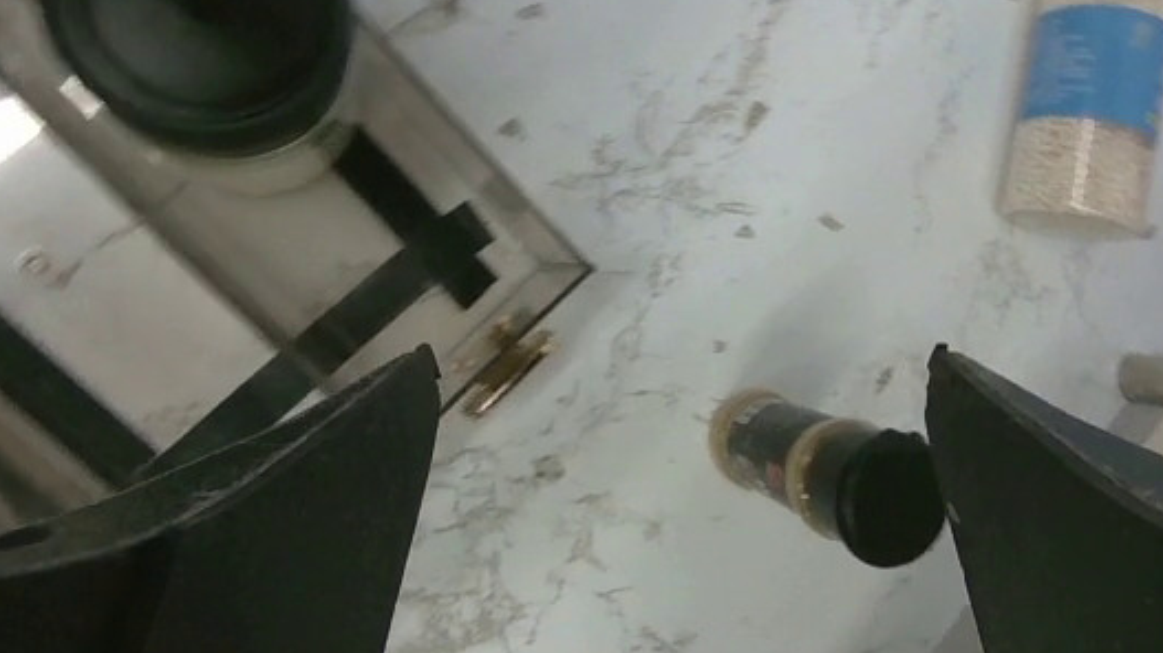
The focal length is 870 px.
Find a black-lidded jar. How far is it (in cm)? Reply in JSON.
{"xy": [859, 482], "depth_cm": 25.5}
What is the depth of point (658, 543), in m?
0.342
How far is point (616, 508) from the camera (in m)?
0.335
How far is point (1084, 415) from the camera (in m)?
0.424
